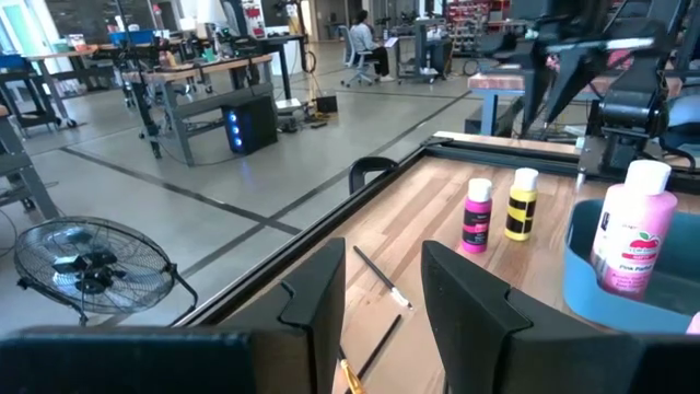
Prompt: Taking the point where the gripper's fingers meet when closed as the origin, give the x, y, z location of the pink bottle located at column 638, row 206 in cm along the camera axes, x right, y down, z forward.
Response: (23.4, -1.4, 18.9)

